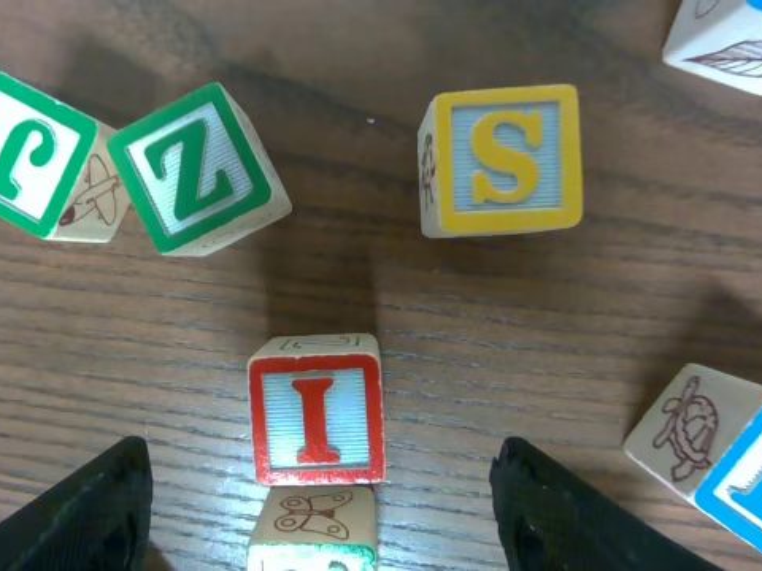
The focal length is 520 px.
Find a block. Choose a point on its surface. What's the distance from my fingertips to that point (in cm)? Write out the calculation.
Where the fingertips would meet: at (312, 468), depth ≈ 9.5 cm
Block: at (499, 151), depth ≈ 10.9 cm
Forward = object depth - fingertip depth = 10.9 - 9.5 = 1.4 cm
Right of the fingertips ≈ 3.9 cm
Down from the fingertips ≈ -6.2 cm
Total distance = √(forward² + right² + down²) = √(1.4² + 3.9² + (-6.2)²) = 7.5 cm
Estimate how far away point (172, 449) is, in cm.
15.0
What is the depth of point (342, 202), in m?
0.14
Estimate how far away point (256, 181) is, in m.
0.11
